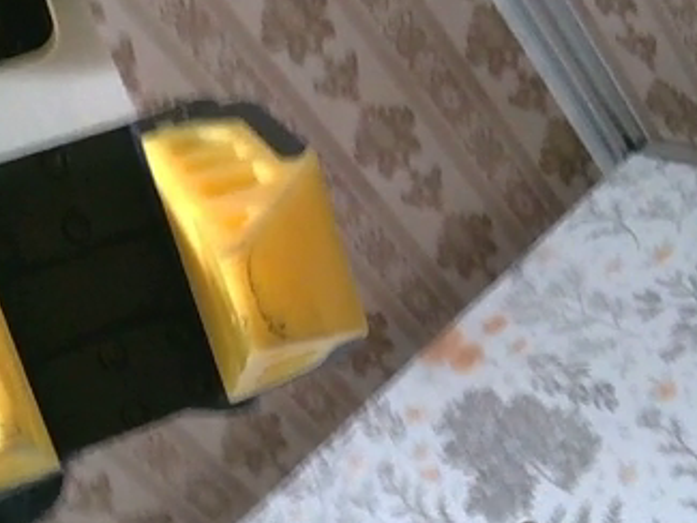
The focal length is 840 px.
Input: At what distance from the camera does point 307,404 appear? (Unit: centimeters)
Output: 81.6 cm
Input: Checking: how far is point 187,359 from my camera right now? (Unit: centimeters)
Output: 19.1 cm
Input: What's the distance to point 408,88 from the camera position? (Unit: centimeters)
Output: 77.3 cm
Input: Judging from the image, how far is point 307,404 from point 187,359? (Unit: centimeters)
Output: 63.6 cm
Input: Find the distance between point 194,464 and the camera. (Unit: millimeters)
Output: 788 mm
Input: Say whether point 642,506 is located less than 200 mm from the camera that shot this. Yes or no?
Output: no
